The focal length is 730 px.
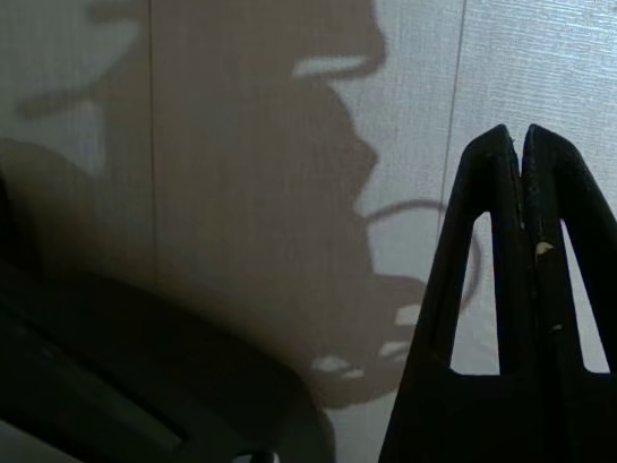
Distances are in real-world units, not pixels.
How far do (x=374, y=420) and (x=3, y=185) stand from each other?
32.1cm

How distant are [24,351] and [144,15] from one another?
220 mm

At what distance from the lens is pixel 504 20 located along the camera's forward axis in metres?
0.442

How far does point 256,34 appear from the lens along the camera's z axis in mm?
476

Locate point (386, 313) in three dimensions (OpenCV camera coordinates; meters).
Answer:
(0.060, 0.060, 0.550)

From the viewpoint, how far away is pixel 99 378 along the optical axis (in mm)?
385

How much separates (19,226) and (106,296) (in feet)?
0.260

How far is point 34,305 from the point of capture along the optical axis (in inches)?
15.97

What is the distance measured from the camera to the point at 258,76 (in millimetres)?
487

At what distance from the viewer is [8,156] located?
1.795 ft

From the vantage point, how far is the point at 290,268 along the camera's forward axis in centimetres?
54.7

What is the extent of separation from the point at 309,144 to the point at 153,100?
10.6 cm

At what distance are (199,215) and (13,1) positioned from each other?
179 millimetres

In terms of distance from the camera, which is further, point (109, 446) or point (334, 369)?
point (334, 369)

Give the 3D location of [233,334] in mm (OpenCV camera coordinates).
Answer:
(-52, 77, 580)

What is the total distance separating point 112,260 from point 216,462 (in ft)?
0.760

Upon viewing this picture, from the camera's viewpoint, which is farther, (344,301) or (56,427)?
(344,301)

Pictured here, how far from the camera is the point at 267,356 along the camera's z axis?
0.582 m

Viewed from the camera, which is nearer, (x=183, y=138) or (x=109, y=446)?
(x=109, y=446)

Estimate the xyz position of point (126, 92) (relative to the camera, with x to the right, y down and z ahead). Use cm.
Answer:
(-11.7, -9.3, 50.9)

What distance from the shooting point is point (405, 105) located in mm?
476
